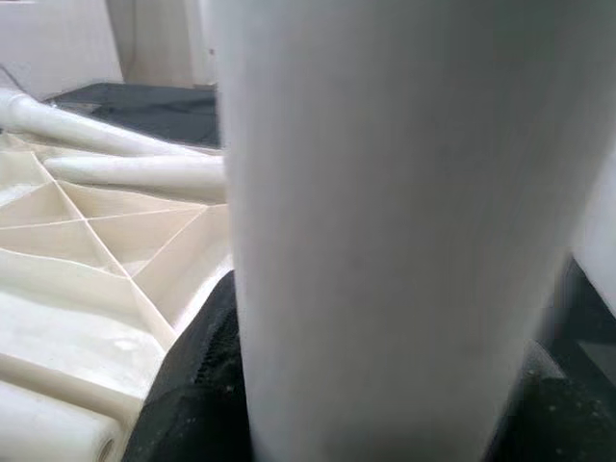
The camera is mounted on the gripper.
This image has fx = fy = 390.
The segment joining the point at (137, 433) and the leg at pixel (385, 222) has a length of 4.5 centimetres.
Seen from the camera, the leg at pixel (385, 222) lies at a depth of 4.7 centimetres.
From the viewpoint of this photo, the point at (221, 326) is 6.5 centimetres away.
The camera's distance to the point at (183, 349) comes out to 6.2 centimetres.
The depth of the point at (584, 350) is 22.9 centimetres.
The photo places the point at (137, 433) at a depth of 5.4 centimetres.
The Euclidean distance from the point at (221, 326) to the point at (314, 92) measures 4.0 centimetres.
